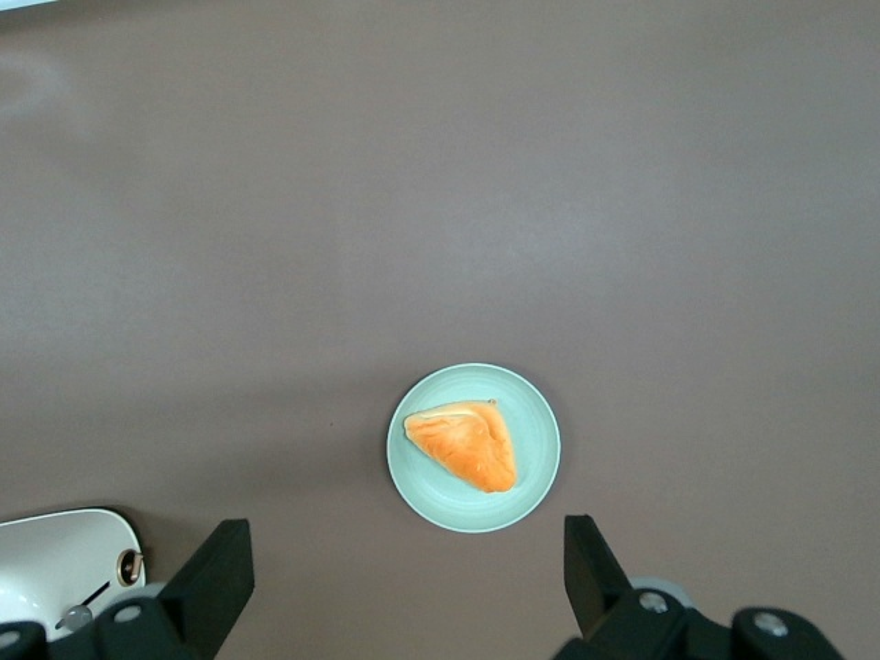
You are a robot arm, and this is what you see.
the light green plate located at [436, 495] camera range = 63.1 centimeters
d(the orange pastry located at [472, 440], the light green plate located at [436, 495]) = 9.0 centimeters
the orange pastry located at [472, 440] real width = 10.0 centimeters
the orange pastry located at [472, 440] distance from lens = 59.7 centimeters
